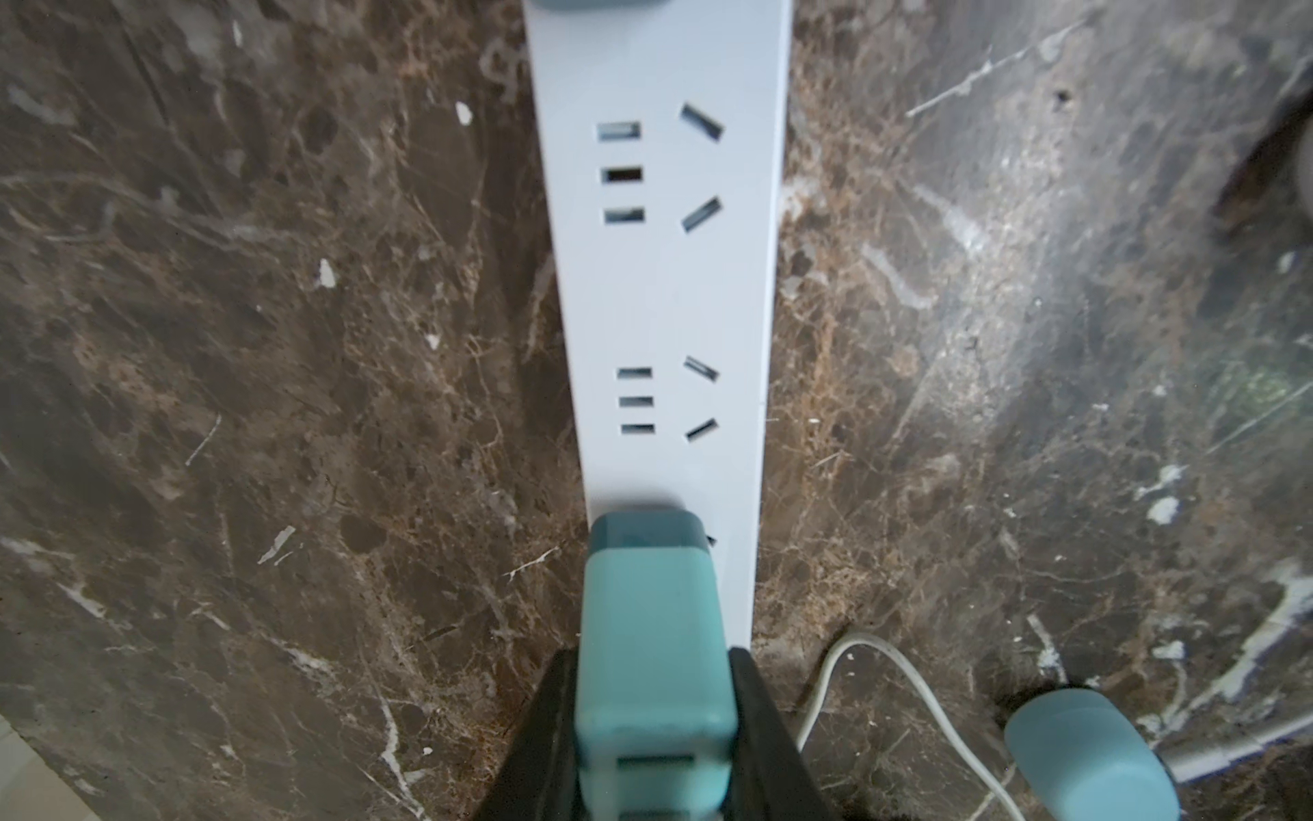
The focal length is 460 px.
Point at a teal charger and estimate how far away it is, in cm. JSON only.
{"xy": [654, 696], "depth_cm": 7.0}
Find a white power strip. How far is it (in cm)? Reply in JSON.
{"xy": [663, 78], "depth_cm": 7.6}
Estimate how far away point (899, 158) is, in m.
0.105
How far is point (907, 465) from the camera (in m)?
0.138
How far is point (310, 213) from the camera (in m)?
0.119
